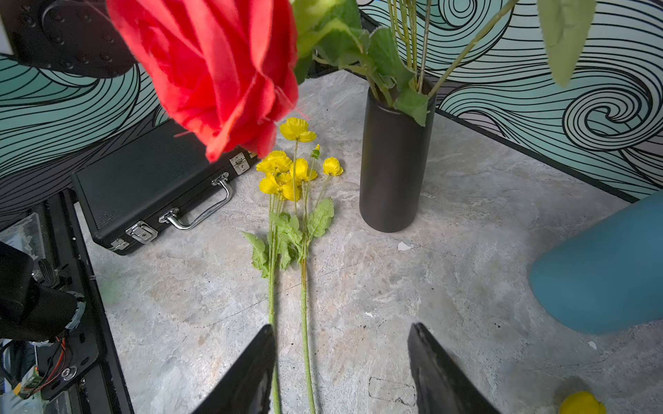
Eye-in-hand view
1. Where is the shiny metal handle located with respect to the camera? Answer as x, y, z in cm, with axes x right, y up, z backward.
-29.7, -1.9, -41.4
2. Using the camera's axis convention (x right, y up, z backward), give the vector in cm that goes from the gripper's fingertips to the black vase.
6.5, 11.7, -16.0
